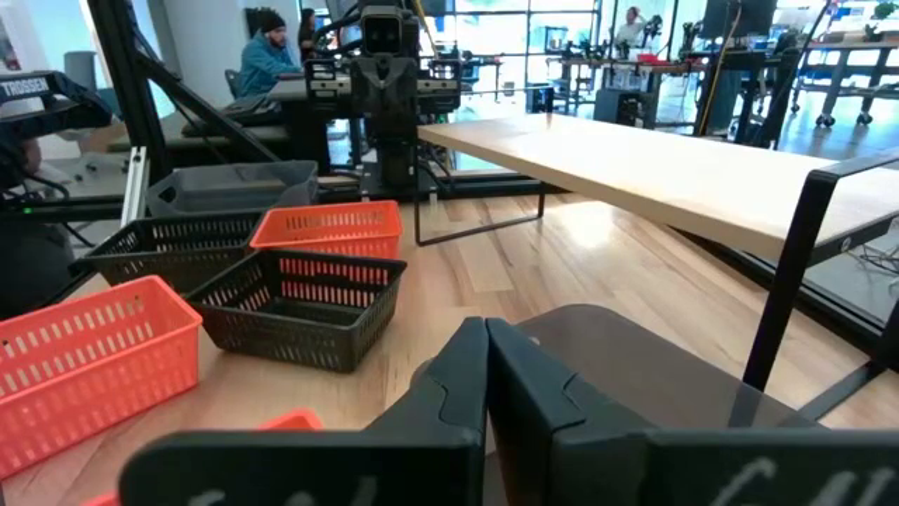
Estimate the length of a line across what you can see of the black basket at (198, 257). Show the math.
Real size ≈ 16.5 cm
Opposite edges: (79, 262), (247, 249)
Size in the image = sqrt((247 - 79)^2 + (262 - 249)^2) = 169 px
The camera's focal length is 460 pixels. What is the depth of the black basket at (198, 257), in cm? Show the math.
Depth = focal length * real size / size in the image = 460 * 16.5 / 169 = 44.9 cm
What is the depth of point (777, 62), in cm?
329.9
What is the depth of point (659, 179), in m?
0.306
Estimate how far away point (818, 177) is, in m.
0.190
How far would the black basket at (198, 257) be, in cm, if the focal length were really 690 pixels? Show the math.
Depth = focal length * real size / size in the image = 690 * 16.5 / 169 = 67.4 cm
